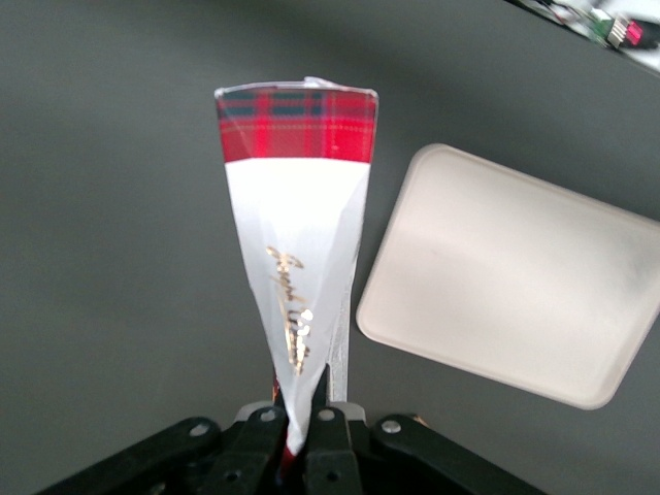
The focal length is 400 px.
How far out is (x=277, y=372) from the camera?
4.66 inches

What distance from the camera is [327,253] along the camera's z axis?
11.7cm

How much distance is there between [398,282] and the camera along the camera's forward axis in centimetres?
52.5

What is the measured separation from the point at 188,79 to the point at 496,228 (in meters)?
0.424

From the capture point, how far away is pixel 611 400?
0.563 meters

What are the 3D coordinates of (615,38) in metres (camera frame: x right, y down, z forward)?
(0.331, -0.251, 0.468)

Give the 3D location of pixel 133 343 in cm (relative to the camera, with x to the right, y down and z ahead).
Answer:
(-27.4, 12.5, 54.7)

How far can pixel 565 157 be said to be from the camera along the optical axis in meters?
0.495

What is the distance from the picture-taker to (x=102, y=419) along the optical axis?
0.571 metres

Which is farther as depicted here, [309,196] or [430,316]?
[430,316]

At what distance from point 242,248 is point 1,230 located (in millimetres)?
564

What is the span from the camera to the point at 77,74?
47.6cm

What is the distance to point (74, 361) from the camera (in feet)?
1.812

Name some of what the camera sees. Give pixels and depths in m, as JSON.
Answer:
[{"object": "cream tray", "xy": [515, 273], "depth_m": 0.524}, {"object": "box", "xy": [299, 238], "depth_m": 0.116}]

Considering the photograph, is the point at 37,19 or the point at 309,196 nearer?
the point at 309,196

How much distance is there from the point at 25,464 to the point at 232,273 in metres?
0.431

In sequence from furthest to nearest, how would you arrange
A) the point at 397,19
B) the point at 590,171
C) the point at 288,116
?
1. the point at 590,171
2. the point at 397,19
3. the point at 288,116

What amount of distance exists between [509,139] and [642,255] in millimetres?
237
